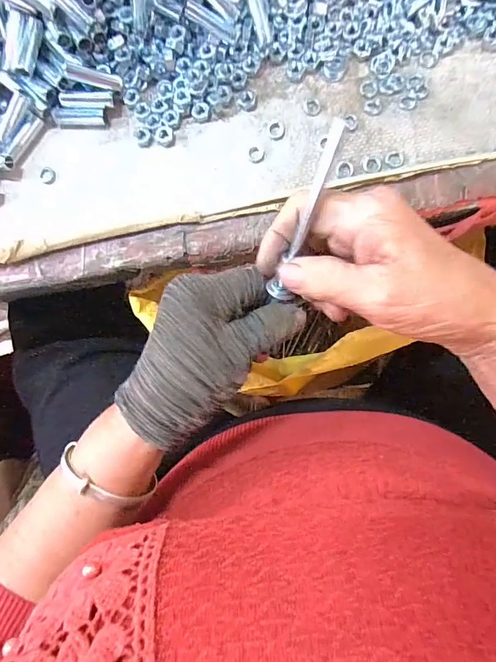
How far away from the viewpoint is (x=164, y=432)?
230 millimetres

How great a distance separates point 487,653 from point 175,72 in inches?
15.23

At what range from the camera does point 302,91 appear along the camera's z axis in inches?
12.38

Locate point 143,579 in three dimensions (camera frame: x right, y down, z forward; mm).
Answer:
(-46, 109, 176)

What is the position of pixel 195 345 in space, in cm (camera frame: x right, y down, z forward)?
(-2.9, 0.8, 22.2)

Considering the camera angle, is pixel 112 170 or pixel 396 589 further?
pixel 112 170

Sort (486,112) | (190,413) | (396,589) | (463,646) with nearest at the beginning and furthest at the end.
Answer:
(463,646) → (396,589) → (190,413) → (486,112)

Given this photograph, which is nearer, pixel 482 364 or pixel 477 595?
pixel 477 595

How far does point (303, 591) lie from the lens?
169 mm

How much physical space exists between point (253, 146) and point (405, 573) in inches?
11.60

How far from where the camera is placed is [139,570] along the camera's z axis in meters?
0.180

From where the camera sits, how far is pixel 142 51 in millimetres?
312

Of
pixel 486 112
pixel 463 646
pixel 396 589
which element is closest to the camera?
pixel 463 646

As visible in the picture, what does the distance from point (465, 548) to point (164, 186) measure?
0.995 ft

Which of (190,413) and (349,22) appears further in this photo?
(349,22)

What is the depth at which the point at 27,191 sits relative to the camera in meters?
0.329

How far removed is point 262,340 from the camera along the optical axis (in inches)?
9.42

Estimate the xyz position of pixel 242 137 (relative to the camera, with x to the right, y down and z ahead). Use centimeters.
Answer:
(-0.4, -15.4, 31.7)

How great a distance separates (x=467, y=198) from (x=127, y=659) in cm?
34.1

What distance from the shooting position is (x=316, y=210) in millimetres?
211

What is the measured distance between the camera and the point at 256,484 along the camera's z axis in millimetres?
258

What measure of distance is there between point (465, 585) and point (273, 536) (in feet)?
0.271

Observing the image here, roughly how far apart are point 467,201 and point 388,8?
0.155m
